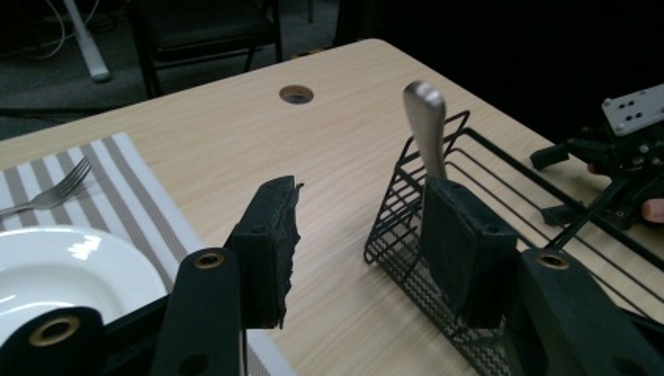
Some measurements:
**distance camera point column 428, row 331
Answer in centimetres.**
I'd estimate 28.0 centimetres.

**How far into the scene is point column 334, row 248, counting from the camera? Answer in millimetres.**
Maybe 324 millimetres.

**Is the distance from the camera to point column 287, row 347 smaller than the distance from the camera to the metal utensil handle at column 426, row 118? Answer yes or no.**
no

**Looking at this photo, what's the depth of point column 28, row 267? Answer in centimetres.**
It's roughly 25.2 centimetres from the lens.

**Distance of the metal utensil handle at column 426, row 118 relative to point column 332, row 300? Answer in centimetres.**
roughly 20.9 centimetres

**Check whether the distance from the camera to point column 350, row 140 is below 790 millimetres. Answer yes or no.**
yes

